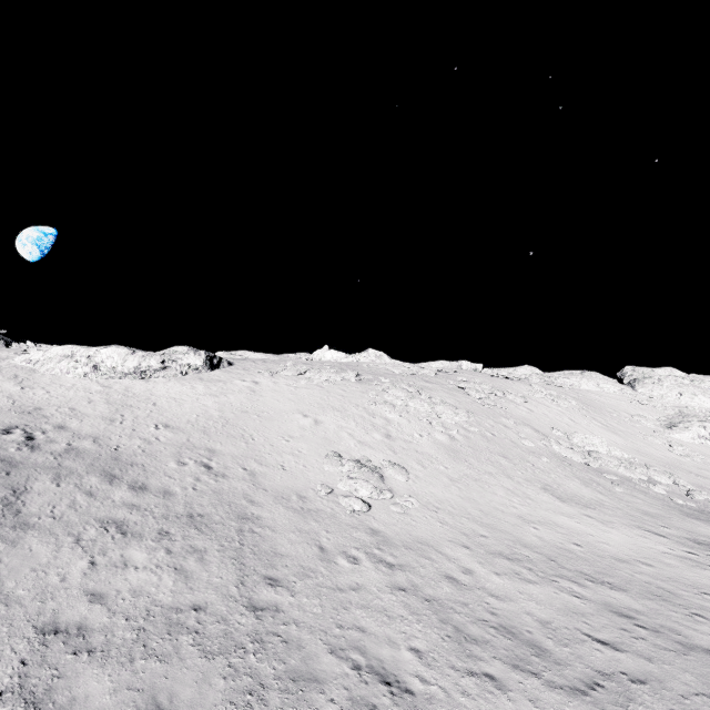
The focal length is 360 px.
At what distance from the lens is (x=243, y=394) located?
26750 mm

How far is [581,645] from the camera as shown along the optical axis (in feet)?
30.3

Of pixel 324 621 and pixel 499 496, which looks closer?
pixel 324 621

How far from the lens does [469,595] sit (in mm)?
10719

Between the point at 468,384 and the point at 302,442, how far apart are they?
22.0 m

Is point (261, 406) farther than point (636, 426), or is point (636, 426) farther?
point (636, 426)

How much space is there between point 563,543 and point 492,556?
13.4 ft

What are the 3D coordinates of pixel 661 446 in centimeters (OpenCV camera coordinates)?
(2984, 890, 3453)

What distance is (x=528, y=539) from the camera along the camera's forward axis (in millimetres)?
14672

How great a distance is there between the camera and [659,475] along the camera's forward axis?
2550 cm

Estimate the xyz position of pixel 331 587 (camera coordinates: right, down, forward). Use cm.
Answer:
(-67, 656, 1002)

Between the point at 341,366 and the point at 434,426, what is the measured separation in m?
17.1

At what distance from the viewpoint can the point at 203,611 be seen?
8414 millimetres

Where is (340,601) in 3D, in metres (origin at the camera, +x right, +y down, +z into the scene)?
(-0.40, 6.63, 9.54)

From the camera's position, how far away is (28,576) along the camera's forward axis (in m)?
8.36

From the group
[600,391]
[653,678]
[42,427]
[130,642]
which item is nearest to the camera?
[130,642]

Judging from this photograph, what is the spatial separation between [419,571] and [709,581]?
11493 mm

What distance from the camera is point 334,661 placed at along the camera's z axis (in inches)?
301

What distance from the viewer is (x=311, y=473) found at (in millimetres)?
17078

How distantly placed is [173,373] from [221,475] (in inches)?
673

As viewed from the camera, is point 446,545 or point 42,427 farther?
point 42,427

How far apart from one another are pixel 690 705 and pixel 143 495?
16088 millimetres

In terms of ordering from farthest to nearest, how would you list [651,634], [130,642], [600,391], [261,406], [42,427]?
1. [600,391]
2. [261,406]
3. [42,427]
4. [651,634]
5. [130,642]
